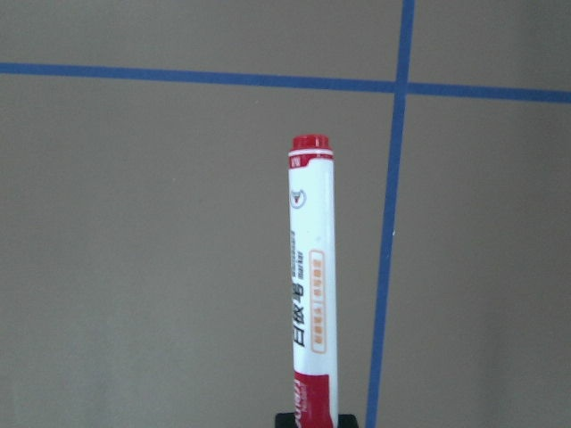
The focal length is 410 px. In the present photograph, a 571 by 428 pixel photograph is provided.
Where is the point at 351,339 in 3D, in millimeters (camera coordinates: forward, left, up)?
(400, -64, -119)

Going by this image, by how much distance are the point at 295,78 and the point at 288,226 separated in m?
0.13

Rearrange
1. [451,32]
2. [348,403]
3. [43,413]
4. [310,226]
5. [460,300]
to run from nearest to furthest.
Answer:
1. [310,226]
2. [451,32]
3. [460,300]
4. [348,403]
5. [43,413]

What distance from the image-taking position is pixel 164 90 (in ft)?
1.25

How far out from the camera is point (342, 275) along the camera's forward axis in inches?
15.36

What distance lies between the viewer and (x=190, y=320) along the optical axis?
0.42m

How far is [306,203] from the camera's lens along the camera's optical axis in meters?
0.12

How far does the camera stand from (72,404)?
1.478 feet

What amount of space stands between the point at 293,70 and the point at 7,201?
1.029 ft

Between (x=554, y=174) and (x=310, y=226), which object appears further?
(x=554, y=174)

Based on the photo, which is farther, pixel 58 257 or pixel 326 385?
pixel 58 257

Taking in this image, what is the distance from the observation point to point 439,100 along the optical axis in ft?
1.16

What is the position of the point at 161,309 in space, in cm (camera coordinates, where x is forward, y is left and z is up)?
(41.9, 12.6, -9.5)

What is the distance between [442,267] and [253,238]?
6.95 inches

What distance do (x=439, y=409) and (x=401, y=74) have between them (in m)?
0.32

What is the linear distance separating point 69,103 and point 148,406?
0.32 m

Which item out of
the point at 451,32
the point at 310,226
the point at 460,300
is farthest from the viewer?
the point at 460,300

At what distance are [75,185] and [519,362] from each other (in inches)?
17.95

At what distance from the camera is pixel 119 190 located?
40.3cm

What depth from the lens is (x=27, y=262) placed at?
16.77 inches

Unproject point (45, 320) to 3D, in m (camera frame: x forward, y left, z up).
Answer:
(0.435, 0.252, -0.110)

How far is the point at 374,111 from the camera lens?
361 mm

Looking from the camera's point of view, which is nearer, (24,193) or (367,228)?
(367,228)
